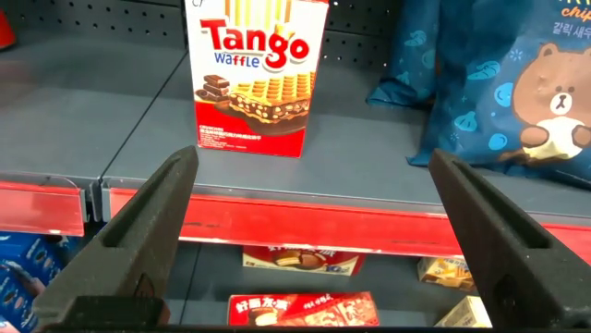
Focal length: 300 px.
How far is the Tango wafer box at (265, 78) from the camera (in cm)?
23.4
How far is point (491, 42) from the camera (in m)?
0.267
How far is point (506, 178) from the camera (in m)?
0.295
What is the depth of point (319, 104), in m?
0.373
